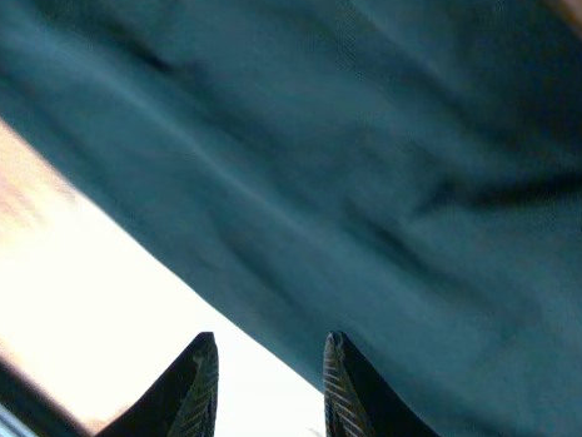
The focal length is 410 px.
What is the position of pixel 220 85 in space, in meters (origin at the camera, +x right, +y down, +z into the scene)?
(-0.031, -0.059, 0.178)

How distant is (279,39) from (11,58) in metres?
0.15

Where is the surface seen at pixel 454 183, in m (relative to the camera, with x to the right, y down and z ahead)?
(0.065, -0.014, 0.164)

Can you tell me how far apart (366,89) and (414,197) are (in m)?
0.05

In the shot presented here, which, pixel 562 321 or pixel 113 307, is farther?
pixel 113 307

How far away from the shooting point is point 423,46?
0.15m

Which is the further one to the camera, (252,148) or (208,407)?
(252,148)

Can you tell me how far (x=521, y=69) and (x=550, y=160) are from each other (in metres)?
0.04

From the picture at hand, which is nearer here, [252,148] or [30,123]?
[252,148]

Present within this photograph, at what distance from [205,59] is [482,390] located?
0.19 m

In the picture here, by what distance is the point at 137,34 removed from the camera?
182mm

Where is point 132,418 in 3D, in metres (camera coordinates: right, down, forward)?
(-0.023, 0.029, 0.058)

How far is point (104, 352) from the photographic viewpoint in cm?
24.2

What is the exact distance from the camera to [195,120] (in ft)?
0.61

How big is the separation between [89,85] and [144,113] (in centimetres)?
3.4

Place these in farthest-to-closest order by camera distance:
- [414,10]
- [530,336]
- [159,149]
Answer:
[159,149]
[530,336]
[414,10]

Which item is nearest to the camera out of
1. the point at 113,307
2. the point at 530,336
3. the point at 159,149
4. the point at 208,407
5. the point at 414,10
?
the point at 208,407

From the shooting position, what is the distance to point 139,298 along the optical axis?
223 mm

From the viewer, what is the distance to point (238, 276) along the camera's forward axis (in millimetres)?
202

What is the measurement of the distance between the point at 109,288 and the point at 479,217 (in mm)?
194

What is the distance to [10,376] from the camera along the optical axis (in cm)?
27.4

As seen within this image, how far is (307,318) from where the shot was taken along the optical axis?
199 mm

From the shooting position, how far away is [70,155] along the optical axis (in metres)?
0.21
